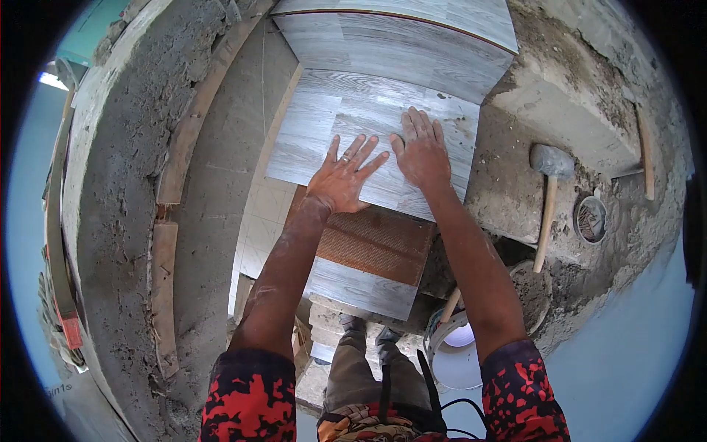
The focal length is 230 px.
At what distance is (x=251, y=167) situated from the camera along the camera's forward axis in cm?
39.2

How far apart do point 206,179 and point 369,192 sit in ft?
0.931

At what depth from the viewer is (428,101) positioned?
388 millimetres

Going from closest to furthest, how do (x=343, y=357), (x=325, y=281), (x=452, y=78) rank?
1. (x=452, y=78)
2. (x=325, y=281)
3. (x=343, y=357)

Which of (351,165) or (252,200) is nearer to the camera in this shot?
(351,165)

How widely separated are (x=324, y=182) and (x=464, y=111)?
1.043 ft

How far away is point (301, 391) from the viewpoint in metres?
2.123

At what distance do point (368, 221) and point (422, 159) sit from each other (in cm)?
28.2

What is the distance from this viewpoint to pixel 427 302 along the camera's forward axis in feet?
2.962

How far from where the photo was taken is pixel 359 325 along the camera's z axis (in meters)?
1.110

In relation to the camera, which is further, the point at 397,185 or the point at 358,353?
the point at 358,353

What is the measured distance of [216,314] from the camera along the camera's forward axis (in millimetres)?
385

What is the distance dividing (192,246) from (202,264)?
0.048 meters

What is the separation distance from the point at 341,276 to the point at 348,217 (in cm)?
15.8

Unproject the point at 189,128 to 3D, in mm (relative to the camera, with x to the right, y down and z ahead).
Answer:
(-196, -122, 198)

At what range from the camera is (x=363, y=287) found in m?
0.589

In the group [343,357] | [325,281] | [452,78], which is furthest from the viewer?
[343,357]

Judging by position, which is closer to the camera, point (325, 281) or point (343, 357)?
point (325, 281)

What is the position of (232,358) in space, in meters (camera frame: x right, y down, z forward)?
(-0.119, 0.125, 0.173)

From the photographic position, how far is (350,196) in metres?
0.400

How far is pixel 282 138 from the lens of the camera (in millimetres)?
437

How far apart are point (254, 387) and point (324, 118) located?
0.455 metres

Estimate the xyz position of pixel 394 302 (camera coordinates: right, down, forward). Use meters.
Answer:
(0.108, 0.192, 0.578)
